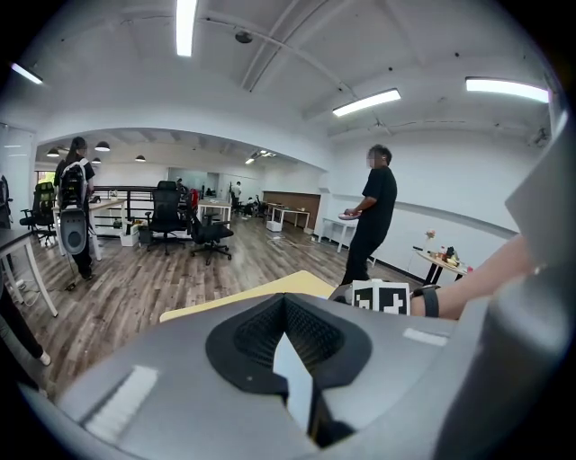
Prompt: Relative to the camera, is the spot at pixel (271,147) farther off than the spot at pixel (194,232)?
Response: Yep

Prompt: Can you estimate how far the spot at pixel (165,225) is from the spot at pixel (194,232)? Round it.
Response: Approximately 68 cm

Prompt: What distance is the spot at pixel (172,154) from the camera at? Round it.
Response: Approximately 406 cm

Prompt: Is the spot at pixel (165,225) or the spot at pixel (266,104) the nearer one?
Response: The spot at pixel (165,225)

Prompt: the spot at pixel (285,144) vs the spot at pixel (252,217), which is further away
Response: The spot at pixel (252,217)

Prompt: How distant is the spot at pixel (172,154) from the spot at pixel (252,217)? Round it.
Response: Approximately 440 cm

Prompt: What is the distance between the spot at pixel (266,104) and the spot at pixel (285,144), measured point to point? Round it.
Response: Approximately 108 cm

